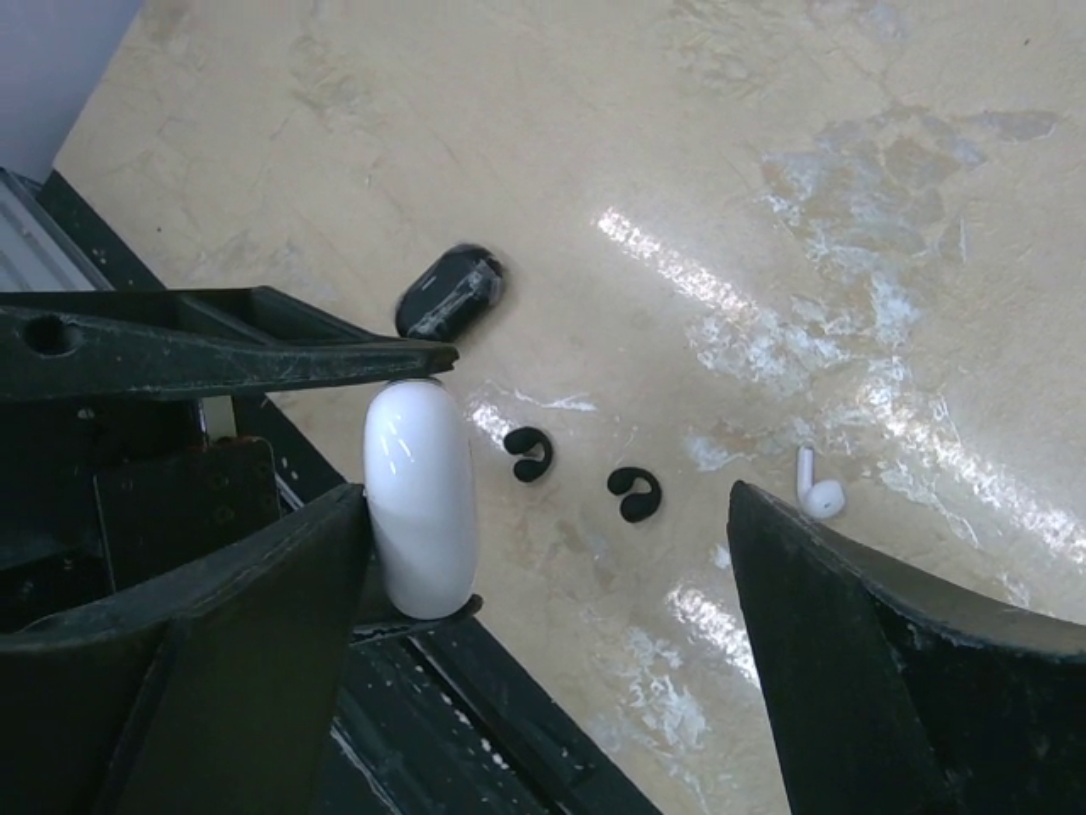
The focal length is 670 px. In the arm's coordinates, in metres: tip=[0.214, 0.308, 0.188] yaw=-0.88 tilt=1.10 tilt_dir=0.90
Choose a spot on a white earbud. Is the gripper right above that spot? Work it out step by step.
White earbud: pixel (818, 491)
Spot straight below the gripper: (699, 517)
Gap right in the image ≈ 0.053 m
Gap up in the image ≈ 0.009 m
Image right, in the arm's axes = (cos(yaw), sin(yaw)) = (cos(-0.88), sin(-0.88)) = (0.637, -0.771)
Image up, in the arm's axes = (-sin(yaw), cos(yaw)) = (0.771, 0.637)
Move = gap right × image right + gap up × image up = 0.053 × (0.637, -0.771) + 0.009 × (0.771, 0.637) = (0.041, -0.035) m
New position = tip + move = (0.214, 0.308) + (0.041, -0.035) = (0.255, 0.273) m
Distance to move = √(0.041² + (-0.035)²) = 0.054 m
Lined up (within 0.02 m)? 0.054 ≥ 0.02, so no
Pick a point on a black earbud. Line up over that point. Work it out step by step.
Black earbud: pixel (530, 454)
Spot straight below the gripper: (699, 517)
Gap right in the image ≈ -0.083 m
Gap up in the image ≈ 0.033 m
Image right, in the arm's axes = (cos(yaw), sin(yaw)) = (cos(-0.88), sin(-0.88)) = (0.637, -0.771)
Image up, in the arm's axes = (-sin(yaw), cos(yaw)) = (0.771, 0.637)
Move = gap right × image right + gap up × image up = -0.083 × (0.637, -0.771) + 0.033 × (0.771, 0.637) = (-0.027, 0.085) m
New position = tip + move = (0.214, 0.308) + (-0.027, 0.085) = (0.187, 0.393) m
Distance to move = √((-0.027)² + 0.085²) = 0.089 m
Lined up to begin with (within 0.02 m)? 0.089 ≥ 0.02, so no
